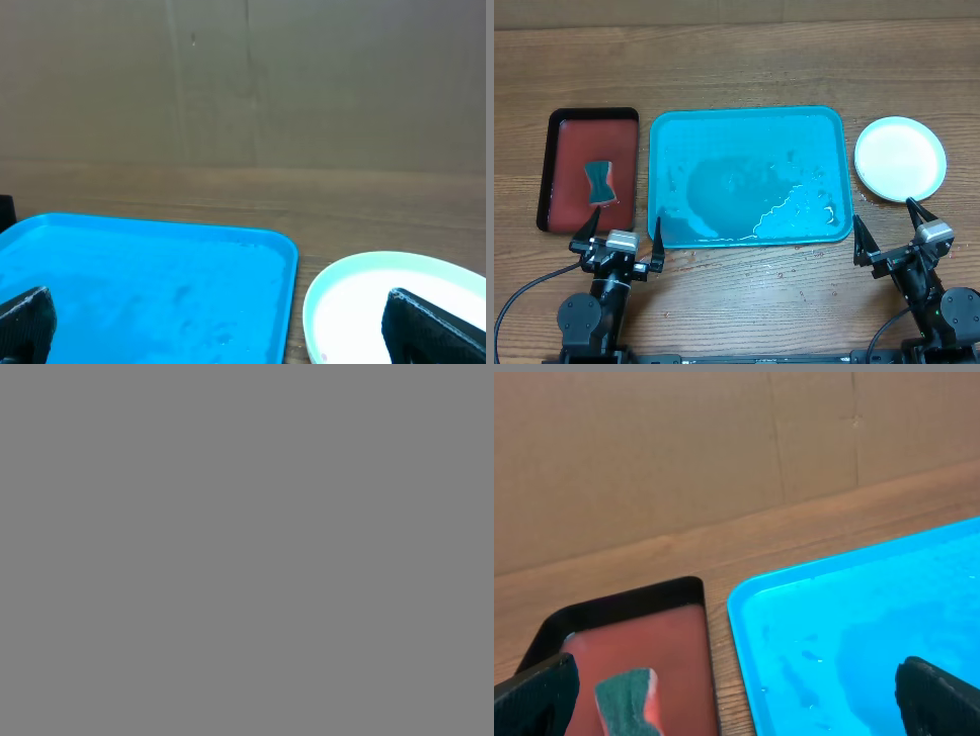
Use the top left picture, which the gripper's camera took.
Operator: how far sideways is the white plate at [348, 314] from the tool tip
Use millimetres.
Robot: 116 mm to the right
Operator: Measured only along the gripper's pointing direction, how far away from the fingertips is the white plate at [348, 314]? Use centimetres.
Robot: around 15.8 cm
